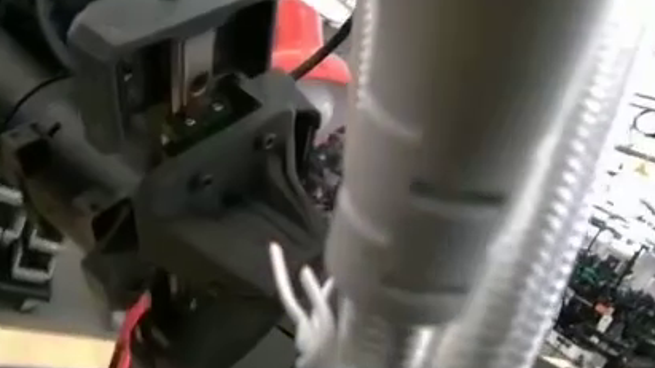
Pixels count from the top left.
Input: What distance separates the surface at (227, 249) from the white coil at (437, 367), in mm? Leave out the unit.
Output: 89
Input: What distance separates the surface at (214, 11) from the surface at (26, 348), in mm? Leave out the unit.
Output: 794
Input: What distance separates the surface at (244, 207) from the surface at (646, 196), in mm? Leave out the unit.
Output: 4953
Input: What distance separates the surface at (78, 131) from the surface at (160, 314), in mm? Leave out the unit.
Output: 75
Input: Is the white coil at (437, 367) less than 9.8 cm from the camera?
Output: yes
